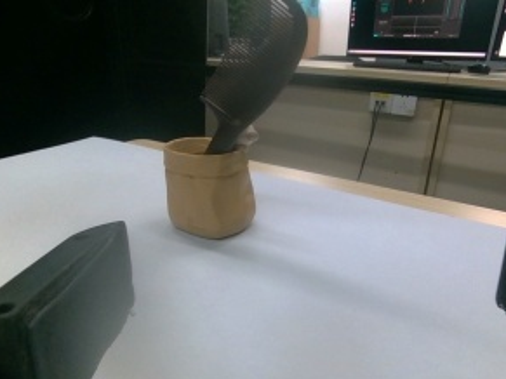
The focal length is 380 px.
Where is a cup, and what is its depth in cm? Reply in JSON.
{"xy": [207, 178], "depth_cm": 31.9}
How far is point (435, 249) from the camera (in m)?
0.338
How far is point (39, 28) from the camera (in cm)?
114.3
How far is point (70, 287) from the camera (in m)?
0.063
